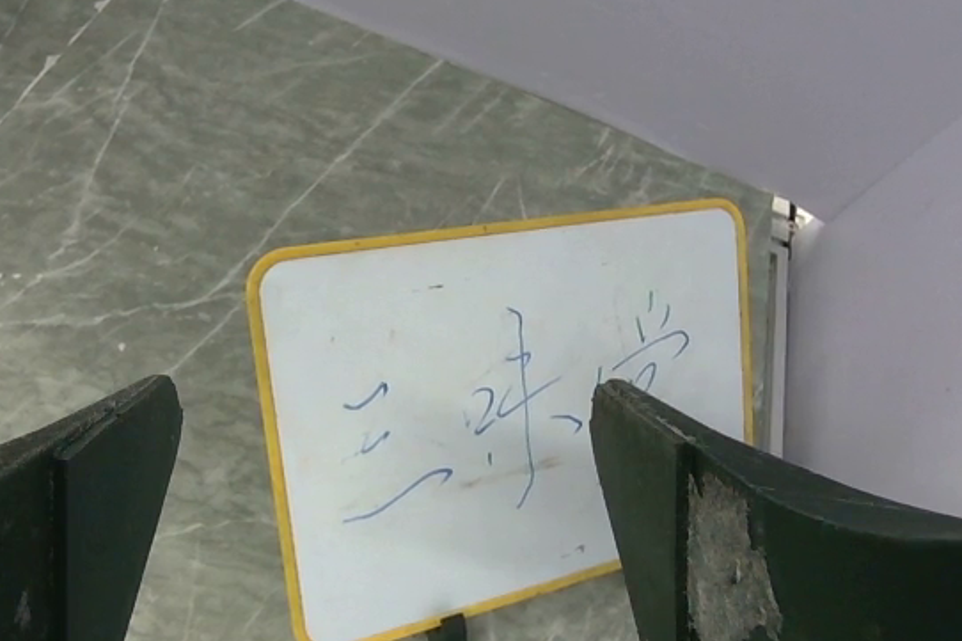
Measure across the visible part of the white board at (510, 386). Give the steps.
Physical size ≈ 20.8 cm
Endpoints: (491, 227), (536, 591)
Apparent size = sqrt((536 - 491)^2 + (591 - 227)^2) = 367 px
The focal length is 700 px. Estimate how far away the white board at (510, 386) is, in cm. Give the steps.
Distance from the camera = focal length * physical size / apparent size = 700 * 20.8 / 367 = 39.7 cm
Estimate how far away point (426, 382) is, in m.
0.363
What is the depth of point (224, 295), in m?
0.472
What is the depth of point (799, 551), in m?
0.074
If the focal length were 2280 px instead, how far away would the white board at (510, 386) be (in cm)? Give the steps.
Distance from the camera = focal length * physical size / apparent size = 2280 * 20.8 / 367 = 129.2 cm
